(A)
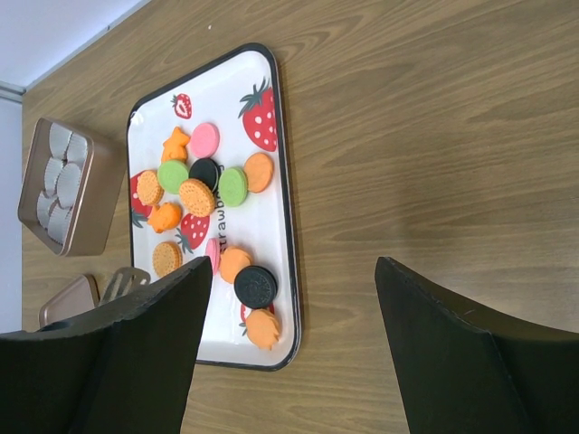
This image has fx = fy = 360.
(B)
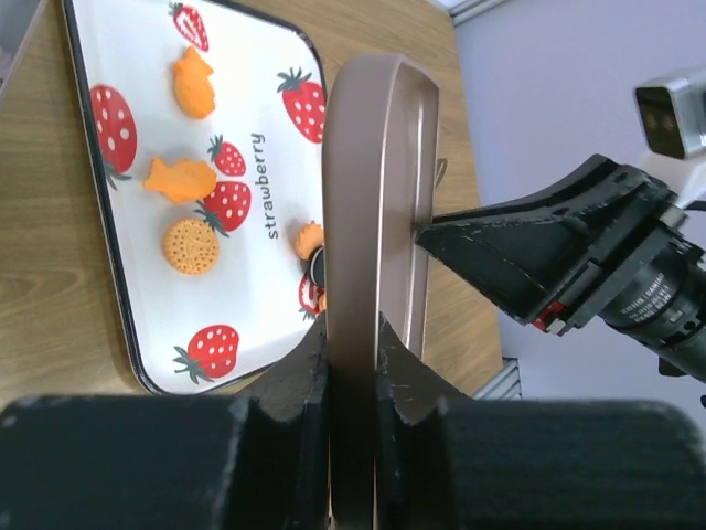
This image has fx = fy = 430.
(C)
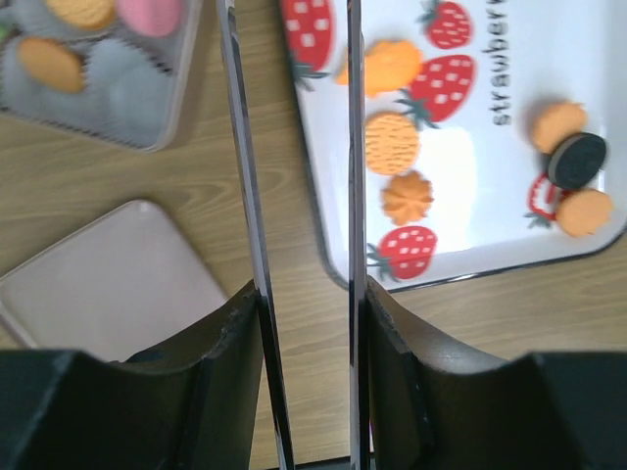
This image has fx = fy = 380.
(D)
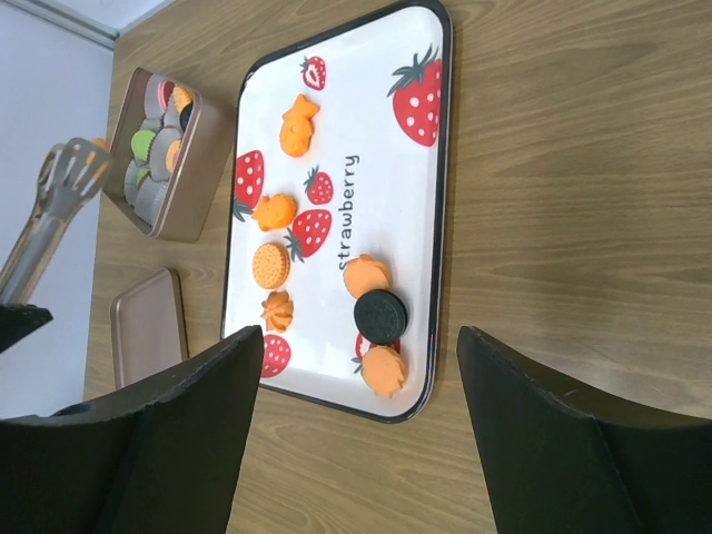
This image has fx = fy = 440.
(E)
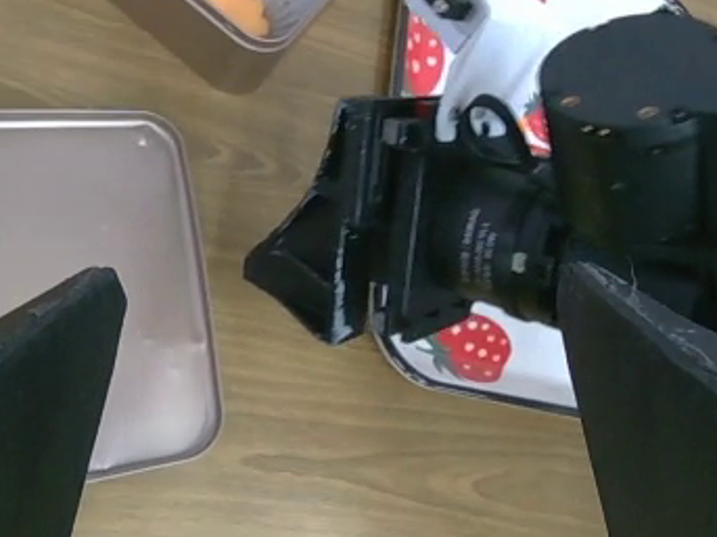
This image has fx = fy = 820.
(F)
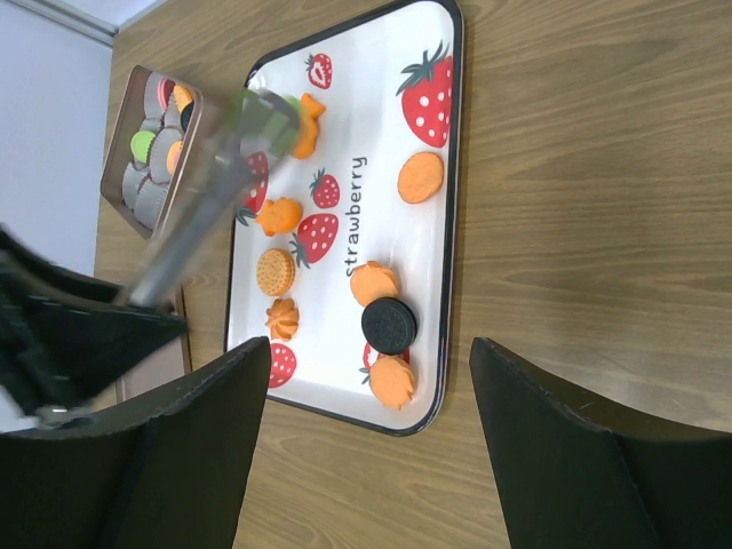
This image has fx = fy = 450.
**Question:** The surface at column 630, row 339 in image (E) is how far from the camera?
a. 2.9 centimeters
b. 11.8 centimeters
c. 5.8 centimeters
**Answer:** b

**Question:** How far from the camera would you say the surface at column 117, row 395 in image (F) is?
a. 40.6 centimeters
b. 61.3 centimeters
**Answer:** b

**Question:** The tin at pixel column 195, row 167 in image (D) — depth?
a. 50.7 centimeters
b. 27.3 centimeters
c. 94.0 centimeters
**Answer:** a

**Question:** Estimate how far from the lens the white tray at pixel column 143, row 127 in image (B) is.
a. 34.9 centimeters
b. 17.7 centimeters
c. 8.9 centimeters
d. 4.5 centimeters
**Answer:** a

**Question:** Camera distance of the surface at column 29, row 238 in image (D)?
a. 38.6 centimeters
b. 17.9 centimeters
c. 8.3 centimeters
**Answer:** a

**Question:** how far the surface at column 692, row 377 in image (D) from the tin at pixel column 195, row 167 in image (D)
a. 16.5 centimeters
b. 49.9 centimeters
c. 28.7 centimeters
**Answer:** b

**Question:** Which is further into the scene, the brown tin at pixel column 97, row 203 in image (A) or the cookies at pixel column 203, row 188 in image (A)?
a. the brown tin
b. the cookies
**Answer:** a

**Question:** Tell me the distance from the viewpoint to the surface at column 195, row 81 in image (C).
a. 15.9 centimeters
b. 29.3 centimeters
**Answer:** b

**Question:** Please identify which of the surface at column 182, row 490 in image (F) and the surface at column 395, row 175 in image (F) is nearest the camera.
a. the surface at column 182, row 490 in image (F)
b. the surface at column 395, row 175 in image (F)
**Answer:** a

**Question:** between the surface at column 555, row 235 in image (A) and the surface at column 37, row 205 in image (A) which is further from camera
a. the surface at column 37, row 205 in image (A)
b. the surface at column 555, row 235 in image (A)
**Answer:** a

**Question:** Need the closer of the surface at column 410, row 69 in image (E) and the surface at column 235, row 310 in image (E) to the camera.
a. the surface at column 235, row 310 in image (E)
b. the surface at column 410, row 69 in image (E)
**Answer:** a

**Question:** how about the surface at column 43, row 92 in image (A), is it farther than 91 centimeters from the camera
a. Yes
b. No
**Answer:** b

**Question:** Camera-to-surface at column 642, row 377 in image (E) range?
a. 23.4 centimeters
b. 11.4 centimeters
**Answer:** b

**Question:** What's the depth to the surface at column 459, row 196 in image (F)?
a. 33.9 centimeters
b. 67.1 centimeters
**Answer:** a

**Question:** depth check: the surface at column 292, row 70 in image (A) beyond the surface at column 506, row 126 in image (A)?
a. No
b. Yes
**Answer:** b

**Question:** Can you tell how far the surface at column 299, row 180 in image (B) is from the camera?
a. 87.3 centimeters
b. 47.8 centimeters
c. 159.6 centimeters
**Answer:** b

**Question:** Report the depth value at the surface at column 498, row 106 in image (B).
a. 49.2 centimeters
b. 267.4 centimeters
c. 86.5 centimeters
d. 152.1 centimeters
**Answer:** c

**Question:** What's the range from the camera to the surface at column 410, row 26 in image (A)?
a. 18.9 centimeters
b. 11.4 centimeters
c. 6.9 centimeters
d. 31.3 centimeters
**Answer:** d

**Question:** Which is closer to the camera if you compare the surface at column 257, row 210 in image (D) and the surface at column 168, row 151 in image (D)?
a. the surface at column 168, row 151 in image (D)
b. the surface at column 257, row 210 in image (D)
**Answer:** b

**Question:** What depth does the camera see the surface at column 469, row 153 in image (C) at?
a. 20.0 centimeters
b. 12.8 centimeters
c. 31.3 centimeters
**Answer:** c

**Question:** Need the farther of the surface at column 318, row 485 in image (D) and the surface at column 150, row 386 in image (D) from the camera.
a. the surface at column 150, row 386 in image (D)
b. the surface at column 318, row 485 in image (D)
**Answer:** b

